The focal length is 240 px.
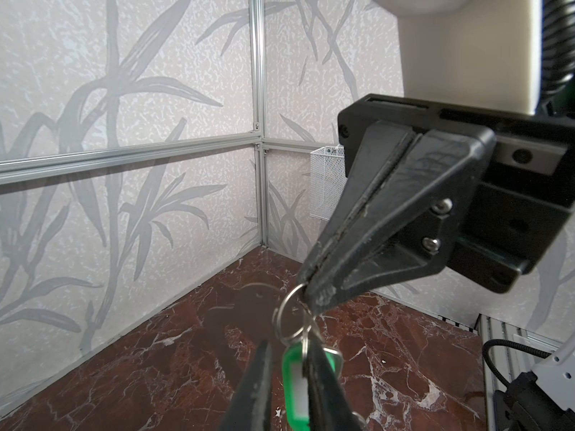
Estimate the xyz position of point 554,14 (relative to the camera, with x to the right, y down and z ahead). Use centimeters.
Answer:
(8.6, -6.0, 7.7)

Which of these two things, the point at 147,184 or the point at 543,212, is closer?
the point at 543,212

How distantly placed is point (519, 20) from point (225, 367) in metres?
0.59

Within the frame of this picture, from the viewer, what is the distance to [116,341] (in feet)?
1.84

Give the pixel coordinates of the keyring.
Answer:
(298, 384)

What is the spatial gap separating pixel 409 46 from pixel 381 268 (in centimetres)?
9.0

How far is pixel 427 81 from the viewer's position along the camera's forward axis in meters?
0.11

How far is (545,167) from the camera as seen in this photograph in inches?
3.45

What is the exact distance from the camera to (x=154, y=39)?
54.0 centimetres

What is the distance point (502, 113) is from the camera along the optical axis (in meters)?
0.10

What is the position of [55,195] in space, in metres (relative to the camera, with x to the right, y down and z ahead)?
(-0.438, -0.036, 0.460)

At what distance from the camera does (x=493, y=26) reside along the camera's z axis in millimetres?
76

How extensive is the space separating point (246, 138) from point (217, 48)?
0.789ft

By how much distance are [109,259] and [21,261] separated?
0.14 meters

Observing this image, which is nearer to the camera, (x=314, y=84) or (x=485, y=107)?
(x=485, y=107)

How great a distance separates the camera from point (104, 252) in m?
0.55

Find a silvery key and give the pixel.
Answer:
(332, 355)

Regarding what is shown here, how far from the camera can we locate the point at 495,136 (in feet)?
0.32

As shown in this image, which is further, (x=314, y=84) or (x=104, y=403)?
(x=314, y=84)
